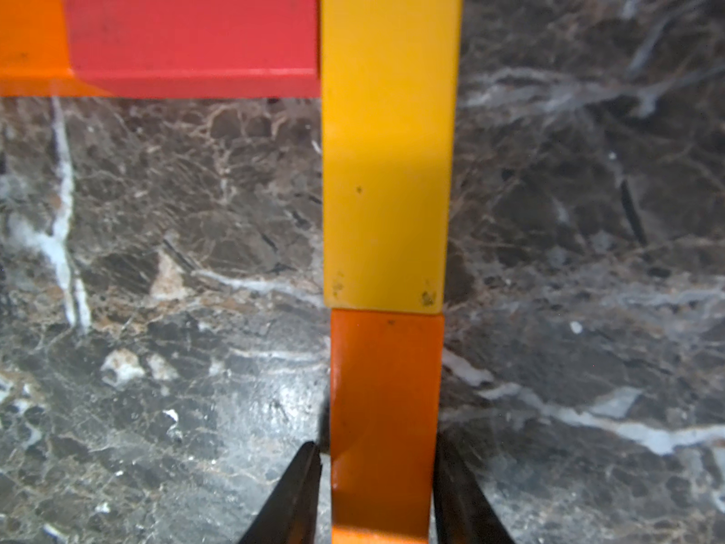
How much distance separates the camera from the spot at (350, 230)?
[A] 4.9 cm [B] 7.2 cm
B
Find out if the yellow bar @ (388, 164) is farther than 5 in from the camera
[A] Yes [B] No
B
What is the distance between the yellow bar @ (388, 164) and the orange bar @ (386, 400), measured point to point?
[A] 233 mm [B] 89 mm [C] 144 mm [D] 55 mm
D
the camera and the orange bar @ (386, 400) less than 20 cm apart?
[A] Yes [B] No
A
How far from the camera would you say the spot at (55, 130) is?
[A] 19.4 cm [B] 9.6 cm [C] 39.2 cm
B
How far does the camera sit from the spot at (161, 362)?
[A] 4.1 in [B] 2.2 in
A
